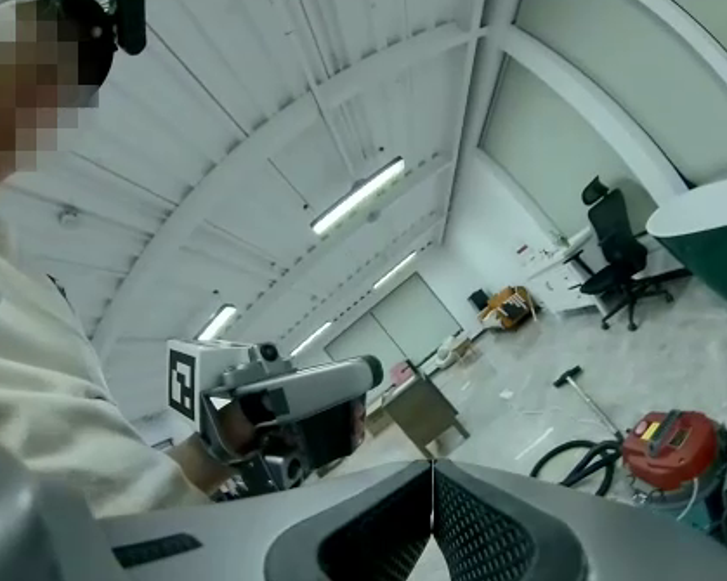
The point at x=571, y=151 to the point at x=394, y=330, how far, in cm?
416 cm.
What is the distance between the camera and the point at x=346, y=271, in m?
5.01 m.
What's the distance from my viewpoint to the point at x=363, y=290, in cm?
522 cm.
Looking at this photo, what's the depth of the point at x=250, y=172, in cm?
188 cm.
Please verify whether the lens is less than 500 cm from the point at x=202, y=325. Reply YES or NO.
YES.
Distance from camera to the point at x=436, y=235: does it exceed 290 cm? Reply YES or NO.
YES.
